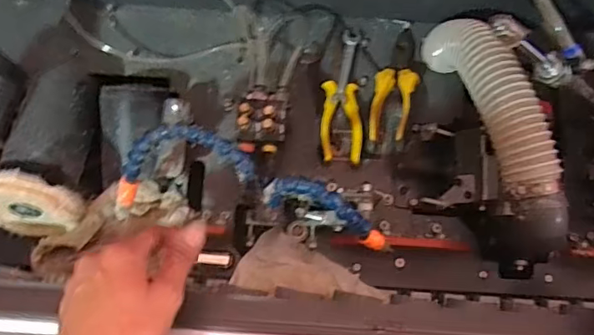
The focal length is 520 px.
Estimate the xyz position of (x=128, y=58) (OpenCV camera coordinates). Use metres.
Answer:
(-0.204, -0.132, 0.638)

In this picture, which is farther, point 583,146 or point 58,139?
point 583,146

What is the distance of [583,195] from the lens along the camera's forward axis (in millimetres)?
590

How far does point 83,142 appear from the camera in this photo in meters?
0.571

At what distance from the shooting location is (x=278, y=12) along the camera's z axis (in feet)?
2.087

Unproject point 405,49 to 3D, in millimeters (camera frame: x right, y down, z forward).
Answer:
(128, -139, 609)

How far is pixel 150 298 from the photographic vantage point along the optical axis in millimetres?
382

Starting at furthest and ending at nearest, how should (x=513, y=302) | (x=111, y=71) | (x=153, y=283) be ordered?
(x=111, y=71)
(x=513, y=302)
(x=153, y=283)

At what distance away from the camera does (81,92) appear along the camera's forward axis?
57.7cm

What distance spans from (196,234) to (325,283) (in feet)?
0.633

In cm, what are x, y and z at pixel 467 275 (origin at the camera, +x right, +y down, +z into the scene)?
(19.2, 12.1, 57.5)

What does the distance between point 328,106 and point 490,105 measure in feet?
0.606

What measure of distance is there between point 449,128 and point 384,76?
0.320 ft

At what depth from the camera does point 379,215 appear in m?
0.586

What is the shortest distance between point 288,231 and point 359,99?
0.179m

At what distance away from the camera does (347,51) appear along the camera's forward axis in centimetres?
62.2

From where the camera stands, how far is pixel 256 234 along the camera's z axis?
598mm

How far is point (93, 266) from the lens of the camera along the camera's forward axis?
390 mm

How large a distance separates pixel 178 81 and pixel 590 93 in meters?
0.465

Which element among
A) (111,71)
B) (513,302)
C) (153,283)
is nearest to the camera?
(153,283)

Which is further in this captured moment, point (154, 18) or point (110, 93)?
point (154, 18)

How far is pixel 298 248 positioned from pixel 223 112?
19.1 cm

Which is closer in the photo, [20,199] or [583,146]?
[20,199]
